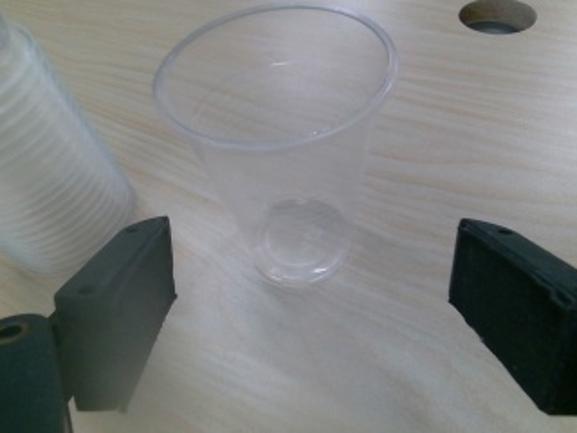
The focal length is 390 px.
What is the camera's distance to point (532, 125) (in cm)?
21.3

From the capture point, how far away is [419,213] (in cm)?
18.7

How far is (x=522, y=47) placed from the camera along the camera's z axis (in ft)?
0.832

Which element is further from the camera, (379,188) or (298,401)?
(379,188)

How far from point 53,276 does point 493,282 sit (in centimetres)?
19.1

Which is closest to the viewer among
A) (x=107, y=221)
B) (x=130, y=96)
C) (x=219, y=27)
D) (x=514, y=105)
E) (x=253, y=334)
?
(x=219, y=27)

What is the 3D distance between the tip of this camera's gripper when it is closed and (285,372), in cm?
6.6

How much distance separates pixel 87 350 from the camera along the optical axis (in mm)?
67

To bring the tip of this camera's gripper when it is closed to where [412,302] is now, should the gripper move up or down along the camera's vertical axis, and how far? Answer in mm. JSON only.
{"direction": "down", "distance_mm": 29}

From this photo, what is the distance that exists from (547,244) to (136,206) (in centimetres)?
19.8

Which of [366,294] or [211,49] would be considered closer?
[211,49]

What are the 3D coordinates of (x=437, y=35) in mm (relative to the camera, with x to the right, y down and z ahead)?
(103, -126, 273)

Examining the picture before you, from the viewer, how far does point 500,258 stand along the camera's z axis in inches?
3.25

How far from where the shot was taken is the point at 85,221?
0.176 metres

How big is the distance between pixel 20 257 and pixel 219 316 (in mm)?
96

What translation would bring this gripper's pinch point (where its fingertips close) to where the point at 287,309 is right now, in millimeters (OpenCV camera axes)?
(-6, 33, 54)

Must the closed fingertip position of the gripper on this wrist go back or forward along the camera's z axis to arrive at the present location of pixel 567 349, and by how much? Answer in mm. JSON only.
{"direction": "back", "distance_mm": 44}

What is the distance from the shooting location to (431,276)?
168 millimetres

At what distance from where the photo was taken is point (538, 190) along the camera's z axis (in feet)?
0.614

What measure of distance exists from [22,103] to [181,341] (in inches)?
4.30

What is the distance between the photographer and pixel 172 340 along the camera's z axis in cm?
16.4

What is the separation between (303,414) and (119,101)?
234 millimetres

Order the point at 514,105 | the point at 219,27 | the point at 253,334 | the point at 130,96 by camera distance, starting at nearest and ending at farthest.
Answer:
the point at 219,27, the point at 253,334, the point at 514,105, the point at 130,96

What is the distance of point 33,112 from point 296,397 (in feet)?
0.473

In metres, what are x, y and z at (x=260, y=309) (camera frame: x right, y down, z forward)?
(-0.012, 0.040, 0.168)

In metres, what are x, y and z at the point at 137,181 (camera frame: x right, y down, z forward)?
(-0.086, -0.020, 0.222)
